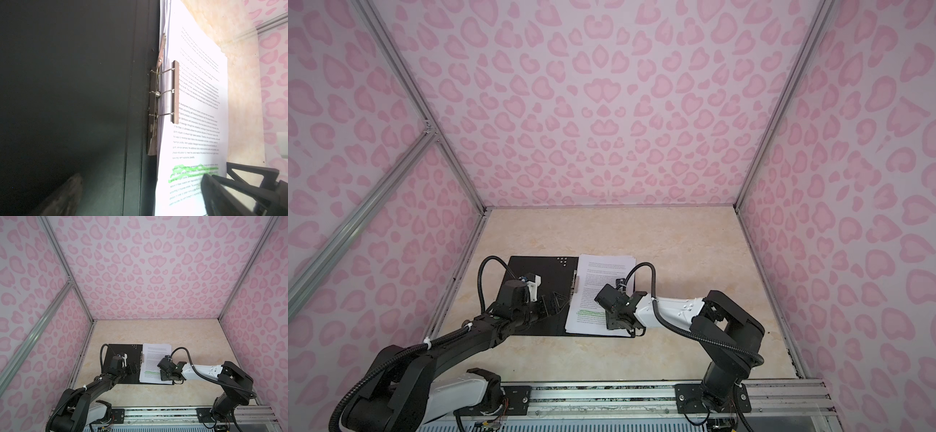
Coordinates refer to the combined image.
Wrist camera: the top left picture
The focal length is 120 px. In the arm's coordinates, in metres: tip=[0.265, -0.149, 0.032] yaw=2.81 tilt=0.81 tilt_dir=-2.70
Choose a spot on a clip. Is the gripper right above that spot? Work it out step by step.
Clip: pixel (175, 91)
Going straight down, the gripper lands at: (120, 169)
Offset right in the picture: about 0.057 m
Offset up in the picture: about 0.073 m
Picture right, in the arm's axes = (cos(yaw), sin(yaw)) = (cos(2.81), sin(2.81)) = (-0.946, 0.326)
Picture up, in the arm's axes = (-sin(yaw), cos(yaw)) = (-0.326, -0.946)
Move = offset right * picture right + offset up * picture up = 0.057 * (-0.946, 0.326) + 0.073 * (-0.326, -0.946) = (-0.078, -0.050) m
New position = tip + move = (0.265, -0.149) + (-0.078, -0.050) = (0.187, -0.199) m
Distance to move = sqrt((-0.078)^2 + (-0.050)^2) = 0.093 m
Lined up (within 0.02 m)? 0.093 >= 0.02, so no
